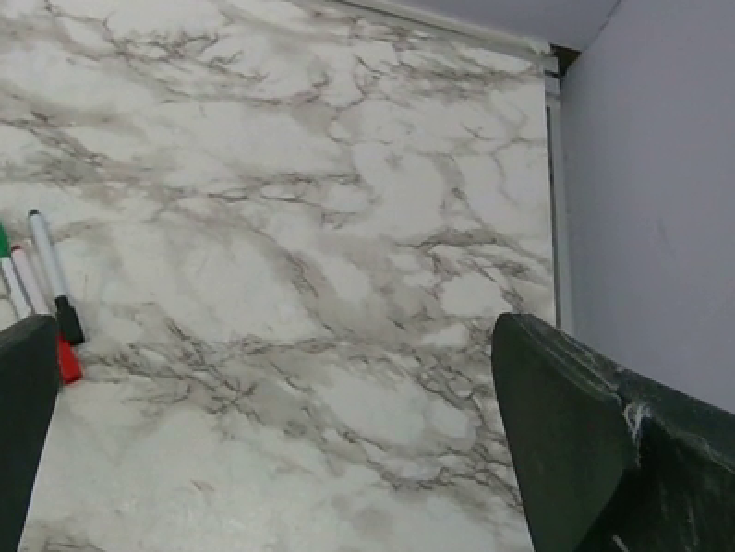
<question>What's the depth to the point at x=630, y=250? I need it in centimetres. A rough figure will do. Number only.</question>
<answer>60</answer>
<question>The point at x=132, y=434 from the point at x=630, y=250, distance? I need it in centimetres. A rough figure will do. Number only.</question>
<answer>41</answer>
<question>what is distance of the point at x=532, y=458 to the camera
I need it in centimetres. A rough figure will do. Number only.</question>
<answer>13</answer>
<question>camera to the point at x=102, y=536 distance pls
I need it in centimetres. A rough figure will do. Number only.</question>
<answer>43</answer>
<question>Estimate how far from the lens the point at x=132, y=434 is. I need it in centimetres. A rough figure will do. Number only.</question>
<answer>46</answer>
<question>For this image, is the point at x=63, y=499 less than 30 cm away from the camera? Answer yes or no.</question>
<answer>no</answer>
